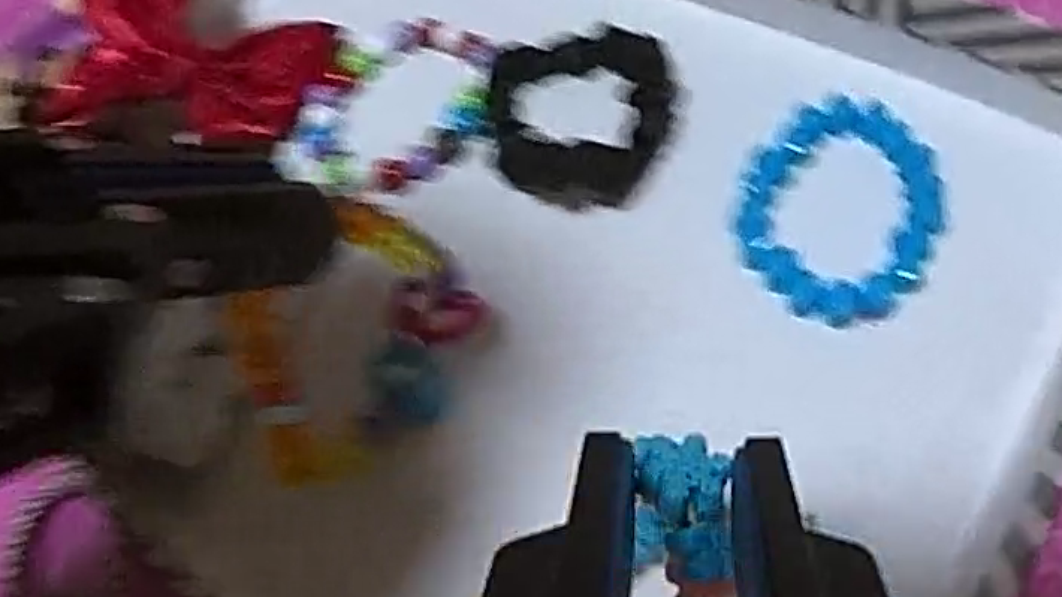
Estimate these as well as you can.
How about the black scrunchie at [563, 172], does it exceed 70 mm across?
no

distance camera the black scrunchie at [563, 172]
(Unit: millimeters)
249 mm

